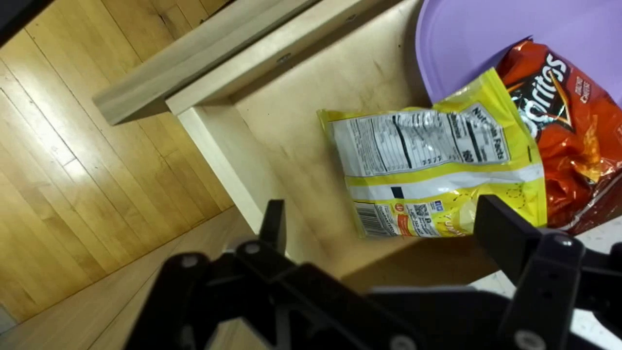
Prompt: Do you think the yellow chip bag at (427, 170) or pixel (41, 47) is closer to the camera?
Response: the yellow chip bag at (427, 170)

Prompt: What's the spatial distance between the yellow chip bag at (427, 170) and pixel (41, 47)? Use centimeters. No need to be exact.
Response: 123cm

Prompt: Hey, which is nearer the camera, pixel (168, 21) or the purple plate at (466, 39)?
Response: the purple plate at (466, 39)

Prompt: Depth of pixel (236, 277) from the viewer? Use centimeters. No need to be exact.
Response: 11cm

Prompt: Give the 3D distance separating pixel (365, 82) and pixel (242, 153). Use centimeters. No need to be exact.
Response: 12cm

